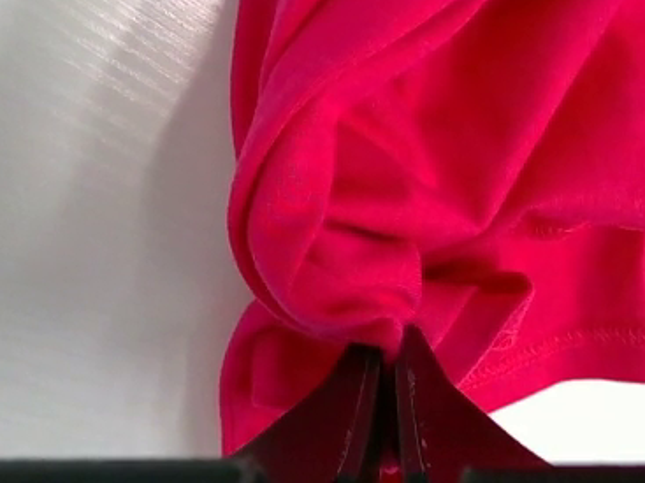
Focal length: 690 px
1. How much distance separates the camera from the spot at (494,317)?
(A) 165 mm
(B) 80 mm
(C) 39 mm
A
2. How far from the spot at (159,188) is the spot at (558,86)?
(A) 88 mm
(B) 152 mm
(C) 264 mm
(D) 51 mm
A
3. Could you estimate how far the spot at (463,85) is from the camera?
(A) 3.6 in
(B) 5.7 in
B
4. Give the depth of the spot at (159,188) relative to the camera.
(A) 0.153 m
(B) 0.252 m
A
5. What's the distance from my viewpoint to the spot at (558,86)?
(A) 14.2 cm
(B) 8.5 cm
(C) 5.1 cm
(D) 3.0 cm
A
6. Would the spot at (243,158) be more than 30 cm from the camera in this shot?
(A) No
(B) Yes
A
